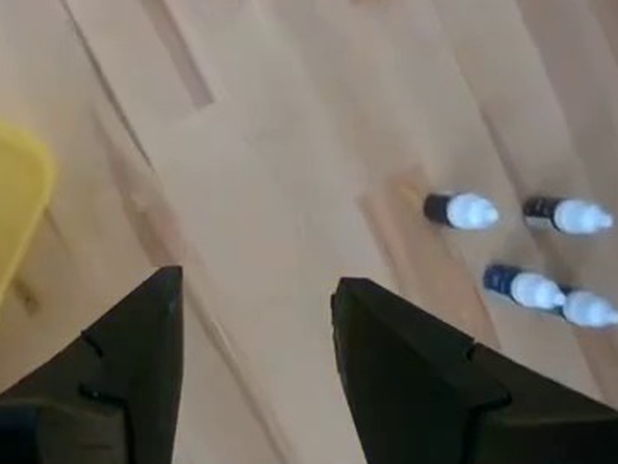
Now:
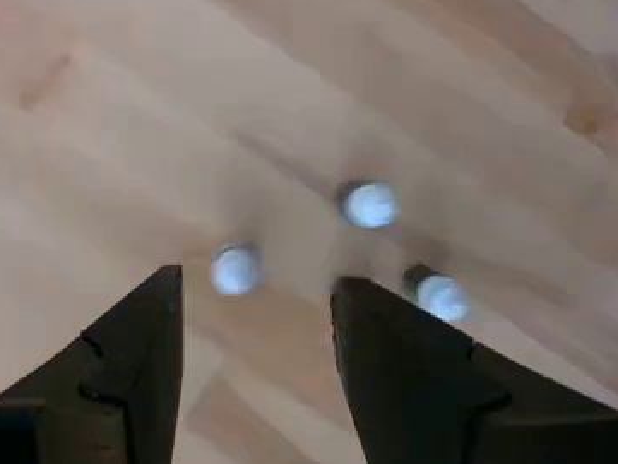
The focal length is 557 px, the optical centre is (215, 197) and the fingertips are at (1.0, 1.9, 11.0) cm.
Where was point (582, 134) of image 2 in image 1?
out of view
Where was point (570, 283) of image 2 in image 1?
out of view
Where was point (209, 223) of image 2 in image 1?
[432, 168]
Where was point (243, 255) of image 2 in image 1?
[483, 201]
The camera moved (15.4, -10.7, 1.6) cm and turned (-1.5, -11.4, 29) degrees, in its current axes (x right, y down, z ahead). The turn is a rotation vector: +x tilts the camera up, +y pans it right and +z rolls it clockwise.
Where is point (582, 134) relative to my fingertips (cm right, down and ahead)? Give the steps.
In image 1: out of view, so can't triangulate
Depth ≈ 25.5 cm
Right of the camera ≈ 17.1 cm
Down from the camera ≈ -2.9 cm
From the fingertips = (right, down, depth) − fingertips = (17.1, -2.9, 25.5) − (1.0, 1.9, 11.0) = (16.1, -4.8, 14.5) cm
Between the fingers? no
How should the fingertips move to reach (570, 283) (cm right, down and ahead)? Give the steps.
In image 1: out of view, so can't triangulate
Depth ≈ 26.0 cm
Right of the camera ≈ 16.8 cm
Down from the camera ≈ 4.1 cm
From the fingertips = (right, down, depth) − fingertips = (16.8, 4.1, 26.0) − (1.0, 1.9, 11.0) = (15.8, 2.2, 15.0) cm
Between the fingers? no
